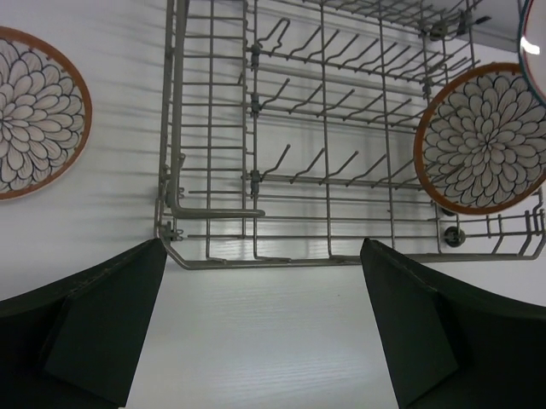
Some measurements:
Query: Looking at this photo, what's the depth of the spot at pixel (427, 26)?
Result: 0.582 m.
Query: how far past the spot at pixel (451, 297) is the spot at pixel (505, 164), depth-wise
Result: 0.362 m.
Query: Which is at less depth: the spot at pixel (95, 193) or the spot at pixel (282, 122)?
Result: The spot at pixel (95, 193).
